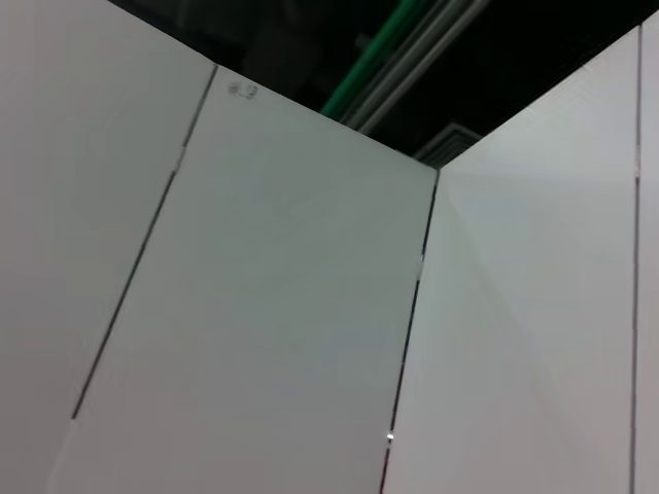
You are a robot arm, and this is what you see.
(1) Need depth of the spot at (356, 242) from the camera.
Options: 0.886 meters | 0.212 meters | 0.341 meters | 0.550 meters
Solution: 0.886 meters
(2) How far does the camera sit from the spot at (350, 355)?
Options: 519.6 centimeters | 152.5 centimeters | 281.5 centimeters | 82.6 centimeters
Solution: 82.6 centimeters
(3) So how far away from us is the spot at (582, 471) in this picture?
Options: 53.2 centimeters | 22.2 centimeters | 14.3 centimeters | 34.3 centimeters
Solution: 53.2 centimeters
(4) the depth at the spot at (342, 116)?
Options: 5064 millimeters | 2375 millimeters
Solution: 2375 millimeters
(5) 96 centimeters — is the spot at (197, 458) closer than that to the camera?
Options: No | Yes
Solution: Yes
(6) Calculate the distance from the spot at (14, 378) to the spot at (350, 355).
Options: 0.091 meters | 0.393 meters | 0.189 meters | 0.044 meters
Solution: 0.393 meters
